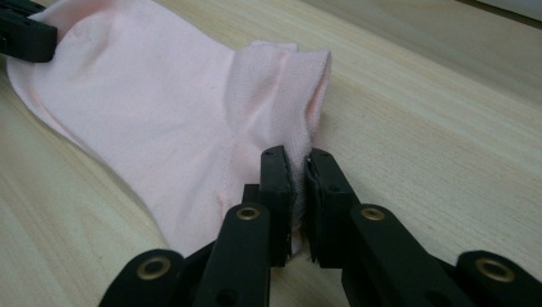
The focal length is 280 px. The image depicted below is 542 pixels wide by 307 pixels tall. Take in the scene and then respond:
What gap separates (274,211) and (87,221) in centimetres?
9.5

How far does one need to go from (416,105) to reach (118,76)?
0.474 feet

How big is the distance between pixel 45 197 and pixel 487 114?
202 millimetres

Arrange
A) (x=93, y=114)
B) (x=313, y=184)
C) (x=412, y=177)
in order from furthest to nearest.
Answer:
(x=93, y=114) > (x=412, y=177) > (x=313, y=184)

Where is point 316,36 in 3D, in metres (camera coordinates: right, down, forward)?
(0.024, -0.062, 0.148)

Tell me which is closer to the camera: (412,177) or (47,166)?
(412,177)

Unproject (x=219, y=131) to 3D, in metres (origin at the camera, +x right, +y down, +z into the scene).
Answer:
(-0.020, -0.009, 0.108)

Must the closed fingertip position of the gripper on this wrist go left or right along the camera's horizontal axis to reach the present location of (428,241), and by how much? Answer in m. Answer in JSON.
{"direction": "right", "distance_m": 0.049}

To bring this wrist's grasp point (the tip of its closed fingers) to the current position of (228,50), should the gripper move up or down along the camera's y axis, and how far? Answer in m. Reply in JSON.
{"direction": "up", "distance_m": 0.055}

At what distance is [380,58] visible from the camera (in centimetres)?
13.7

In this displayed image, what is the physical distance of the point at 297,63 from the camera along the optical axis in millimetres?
100

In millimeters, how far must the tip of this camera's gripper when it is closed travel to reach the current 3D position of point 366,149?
33

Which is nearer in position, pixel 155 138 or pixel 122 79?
pixel 155 138

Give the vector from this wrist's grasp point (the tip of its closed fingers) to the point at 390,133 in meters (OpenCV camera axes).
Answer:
(0.043, -0.015, 0.007)

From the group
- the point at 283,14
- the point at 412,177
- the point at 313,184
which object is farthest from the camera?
the point at 283,14

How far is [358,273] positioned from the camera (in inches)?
2.60

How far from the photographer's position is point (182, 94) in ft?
0.408

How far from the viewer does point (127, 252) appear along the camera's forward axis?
0.372 ft

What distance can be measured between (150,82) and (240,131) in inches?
2.41

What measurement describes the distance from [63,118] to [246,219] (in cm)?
13.0

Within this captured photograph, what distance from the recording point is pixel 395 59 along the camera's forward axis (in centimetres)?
13.5

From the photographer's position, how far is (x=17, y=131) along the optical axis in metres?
0.148

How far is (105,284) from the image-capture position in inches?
4.29

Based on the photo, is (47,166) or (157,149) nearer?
(157,149)

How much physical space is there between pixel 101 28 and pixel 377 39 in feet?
0.500

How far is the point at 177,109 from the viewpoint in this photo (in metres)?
0.121

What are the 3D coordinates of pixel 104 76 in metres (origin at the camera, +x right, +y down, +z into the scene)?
(-0.086, -0.040, 0.143)
